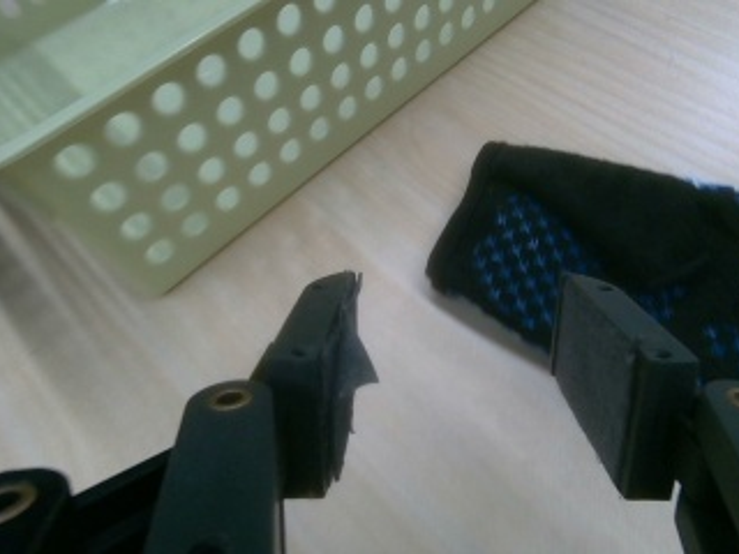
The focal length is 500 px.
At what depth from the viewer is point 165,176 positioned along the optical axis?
0.163 metres

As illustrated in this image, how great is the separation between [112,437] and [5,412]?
4.3 cm

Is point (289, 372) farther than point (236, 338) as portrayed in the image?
No

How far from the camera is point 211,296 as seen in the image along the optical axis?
0.196 metres

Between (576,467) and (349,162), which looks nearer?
(576,467)

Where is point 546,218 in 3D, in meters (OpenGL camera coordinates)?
(0.064, 0.021, -0.176)

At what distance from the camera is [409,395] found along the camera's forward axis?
0.546 feet

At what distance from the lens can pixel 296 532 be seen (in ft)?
0.497

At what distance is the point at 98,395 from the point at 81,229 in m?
0.063

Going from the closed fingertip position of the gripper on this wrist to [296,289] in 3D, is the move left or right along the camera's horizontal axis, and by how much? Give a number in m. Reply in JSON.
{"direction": "left", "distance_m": 0.045}

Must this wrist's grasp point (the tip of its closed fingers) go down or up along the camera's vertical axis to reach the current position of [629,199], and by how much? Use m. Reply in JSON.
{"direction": "up", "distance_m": 0.034}

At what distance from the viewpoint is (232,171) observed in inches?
7.18

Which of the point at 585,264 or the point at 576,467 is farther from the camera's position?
the point at 585,264

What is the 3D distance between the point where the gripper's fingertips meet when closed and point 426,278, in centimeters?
7.6

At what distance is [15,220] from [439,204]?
18.5 cm

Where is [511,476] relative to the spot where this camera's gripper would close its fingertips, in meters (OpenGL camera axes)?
(0.025, -0.054, -0.038)

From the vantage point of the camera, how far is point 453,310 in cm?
17.9

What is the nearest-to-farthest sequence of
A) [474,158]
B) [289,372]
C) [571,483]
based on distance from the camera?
[289,372] < [571,483] < [474,158]

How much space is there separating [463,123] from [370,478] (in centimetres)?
15.3

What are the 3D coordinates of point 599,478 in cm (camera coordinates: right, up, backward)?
(6.9, -6.1, -14.5)

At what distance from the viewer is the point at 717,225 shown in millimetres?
166

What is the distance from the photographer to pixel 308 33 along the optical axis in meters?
0.167

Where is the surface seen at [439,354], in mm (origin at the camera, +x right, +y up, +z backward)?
(24, -27, -172)

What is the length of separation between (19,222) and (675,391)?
0.256 meters

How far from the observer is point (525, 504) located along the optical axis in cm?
14.5

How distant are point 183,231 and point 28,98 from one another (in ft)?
0.514

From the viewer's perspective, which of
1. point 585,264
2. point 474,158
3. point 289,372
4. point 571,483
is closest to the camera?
point 289,372
